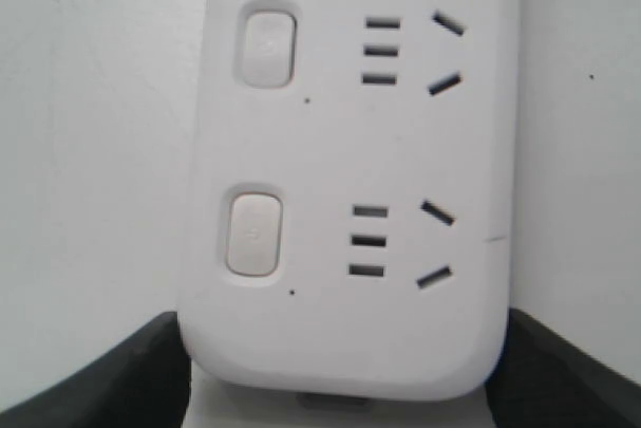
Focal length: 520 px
What's the camera depth reading for the switch @ (270, 31)?
A. 0.12 m
B. 0.20 m
Answer:
A
Which horizontal and vertical shift centers the end effector on the switch @ (270, 31)?
A. left by 0.02 m / down by 0.07 m
B. left by 0.02 m / up by 0.07 m
Answer:
B
